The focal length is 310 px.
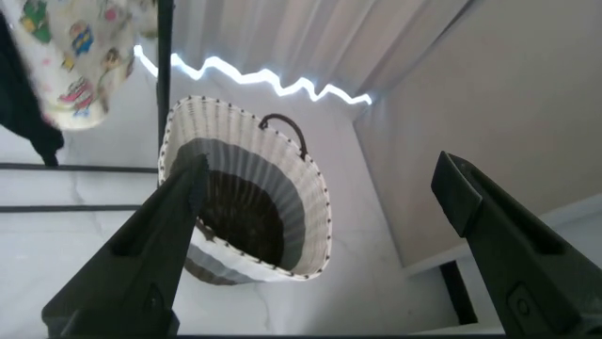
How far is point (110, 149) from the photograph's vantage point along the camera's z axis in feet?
3.51

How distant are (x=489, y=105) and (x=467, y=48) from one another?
247mm

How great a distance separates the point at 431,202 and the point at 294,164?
0.64 meters

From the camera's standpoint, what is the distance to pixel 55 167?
0.96 m

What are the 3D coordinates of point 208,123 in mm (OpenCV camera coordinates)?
(-241, -115, 817)

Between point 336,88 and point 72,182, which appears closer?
point 72,182

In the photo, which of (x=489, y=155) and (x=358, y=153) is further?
(x=358, y=153)

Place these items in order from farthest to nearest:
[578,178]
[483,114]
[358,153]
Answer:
[358,153], [483,114], [578,178]

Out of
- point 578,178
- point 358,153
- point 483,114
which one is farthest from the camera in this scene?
point 358,153

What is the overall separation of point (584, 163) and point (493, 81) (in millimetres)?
372

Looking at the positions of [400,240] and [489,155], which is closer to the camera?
[489,155]

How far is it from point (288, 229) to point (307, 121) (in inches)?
26.33

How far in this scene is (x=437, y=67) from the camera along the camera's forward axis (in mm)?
1219

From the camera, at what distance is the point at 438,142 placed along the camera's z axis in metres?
1.18

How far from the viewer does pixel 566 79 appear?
0.83 metres

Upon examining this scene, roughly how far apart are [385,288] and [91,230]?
1.06m

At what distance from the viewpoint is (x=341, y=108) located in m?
1.60

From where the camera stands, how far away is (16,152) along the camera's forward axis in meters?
0.95

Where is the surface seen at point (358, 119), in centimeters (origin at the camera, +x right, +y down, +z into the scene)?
(31.0, -25.0, 160.2)

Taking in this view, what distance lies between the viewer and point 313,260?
0.72m

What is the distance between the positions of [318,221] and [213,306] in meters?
0.48

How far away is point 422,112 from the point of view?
49.64 inches

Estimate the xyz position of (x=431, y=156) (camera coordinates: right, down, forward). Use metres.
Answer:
(0.517, -0.041, 1.201)
